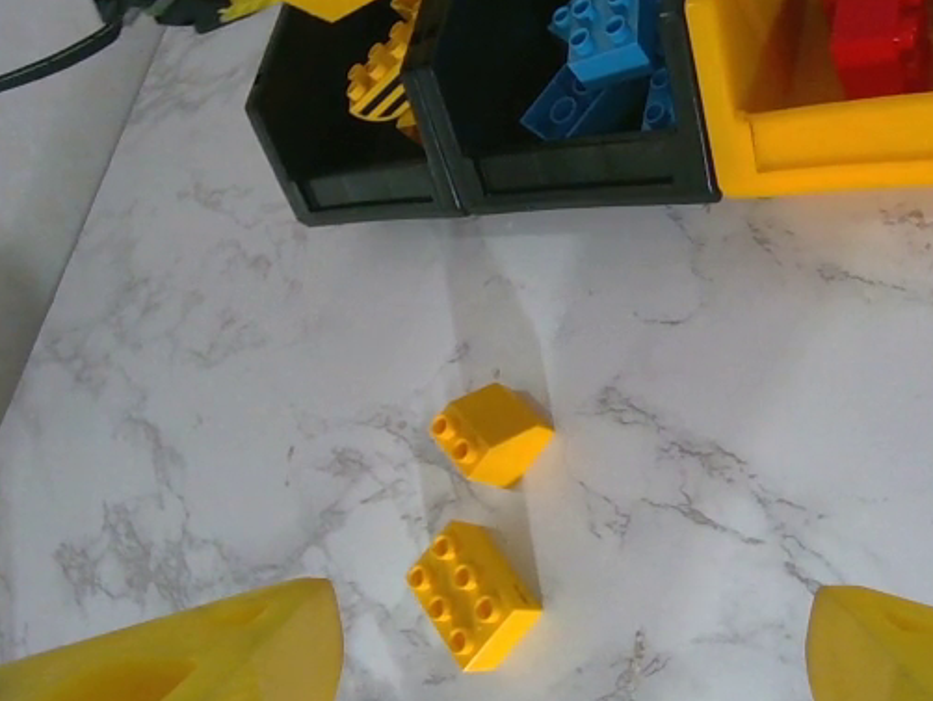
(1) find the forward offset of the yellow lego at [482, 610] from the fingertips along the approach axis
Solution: 13.2 cm
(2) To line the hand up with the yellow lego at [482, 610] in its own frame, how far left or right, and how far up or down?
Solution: left by 3.4 cm; down by 13.1 cm
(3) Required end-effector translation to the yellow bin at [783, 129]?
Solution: right by 6.8 cm; up by 3.4 cm; forward by 17.9 cm
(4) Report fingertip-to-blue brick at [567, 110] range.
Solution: 27.2 cm
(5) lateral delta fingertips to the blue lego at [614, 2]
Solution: right by 1.4 cm
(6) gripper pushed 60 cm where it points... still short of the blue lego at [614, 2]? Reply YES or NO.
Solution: NO
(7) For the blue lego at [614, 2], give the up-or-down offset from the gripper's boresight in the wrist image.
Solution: up by 7.2 cm
